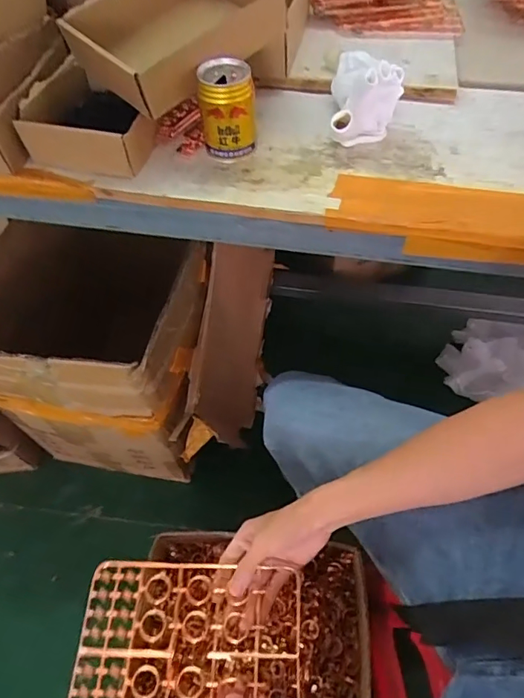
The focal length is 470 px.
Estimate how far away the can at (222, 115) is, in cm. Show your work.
Edge pixels: (224, 57), (228, 160)
Actual size ≈ 12.1 cm
Size in the image = √((228 − 224)² + (160 − 57)²) = 103 px
Depth = focal length × actual size ÷ size in the image = 470 × 12.1 ÷ 103 = 55.2 cm
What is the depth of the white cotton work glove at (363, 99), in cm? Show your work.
Edge pixels: (353, 50), (353, 146)
Actual size ≈ 11.9 cm
Size in the image = 146 − 50 = 96 px
Depth = focal length × actual size ÷ size in the image = 470 × 11.9 ÷ 96 = 58.3 cm
